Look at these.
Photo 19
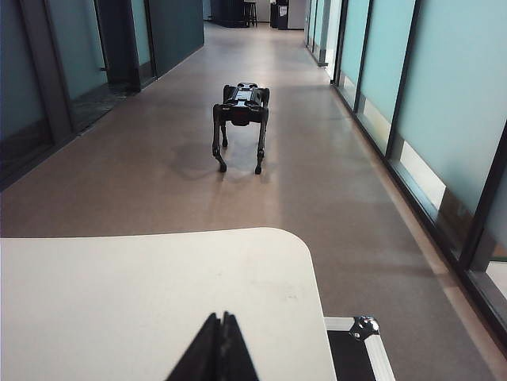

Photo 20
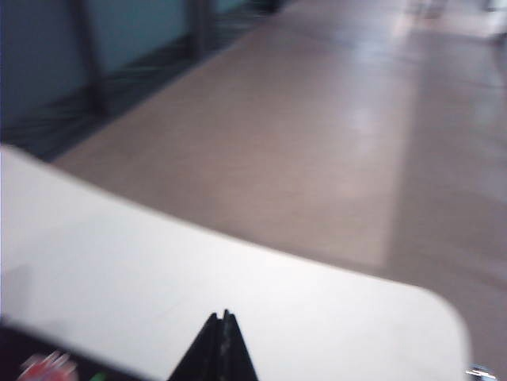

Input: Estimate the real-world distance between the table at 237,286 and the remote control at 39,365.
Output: ~0.19 m
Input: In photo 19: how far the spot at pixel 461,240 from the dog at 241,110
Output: ~1.29 m
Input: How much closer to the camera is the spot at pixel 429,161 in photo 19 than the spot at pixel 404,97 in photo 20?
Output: 0.74 m
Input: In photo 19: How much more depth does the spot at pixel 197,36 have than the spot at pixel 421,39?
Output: ~4.64 m
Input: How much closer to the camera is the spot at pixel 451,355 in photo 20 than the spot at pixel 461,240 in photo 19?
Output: 1.24 m
